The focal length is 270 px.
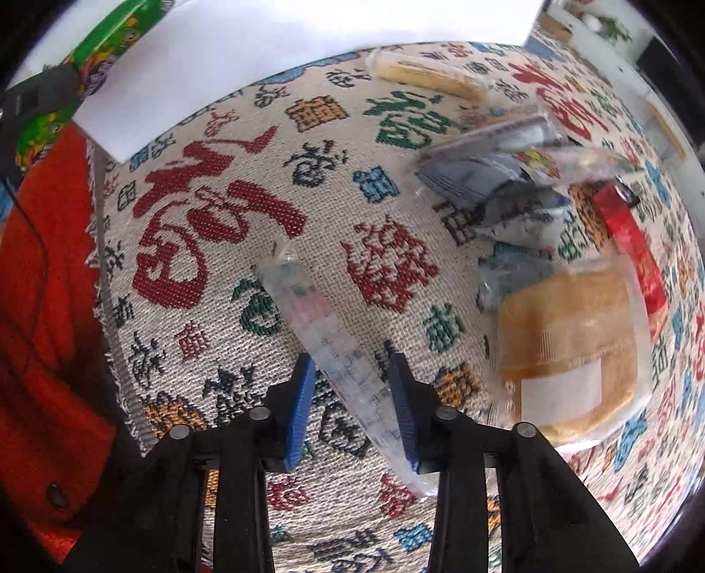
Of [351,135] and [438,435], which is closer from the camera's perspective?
[438,435]

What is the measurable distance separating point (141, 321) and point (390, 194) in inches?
6.91

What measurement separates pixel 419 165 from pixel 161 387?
208 mm

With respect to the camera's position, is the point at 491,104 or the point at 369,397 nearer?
the point at 369,397

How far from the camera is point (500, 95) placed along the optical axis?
17.0cm

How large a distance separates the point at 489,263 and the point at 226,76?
0.25 m

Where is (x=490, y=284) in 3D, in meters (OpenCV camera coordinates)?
(0.078, -0.004, 0.135)

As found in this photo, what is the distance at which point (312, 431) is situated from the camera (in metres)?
0.12

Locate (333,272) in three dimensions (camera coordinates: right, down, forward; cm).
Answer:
(-0.8, -1.0, 14.1)

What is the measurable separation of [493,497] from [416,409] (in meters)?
0.11

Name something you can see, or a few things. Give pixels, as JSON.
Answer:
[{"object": "white box wall", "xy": [273, 57]}, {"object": "clear packet", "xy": [335, 353]}]

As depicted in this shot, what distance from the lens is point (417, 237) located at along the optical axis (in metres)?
0.14

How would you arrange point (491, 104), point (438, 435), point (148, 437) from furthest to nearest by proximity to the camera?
point (491, 104) → point (148, 437) → point (438, 435)

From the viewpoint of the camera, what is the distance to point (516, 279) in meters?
0.13

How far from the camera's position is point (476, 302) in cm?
13.4

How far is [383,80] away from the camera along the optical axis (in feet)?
0.57

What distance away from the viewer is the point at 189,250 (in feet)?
0.48

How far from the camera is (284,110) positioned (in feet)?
0.55
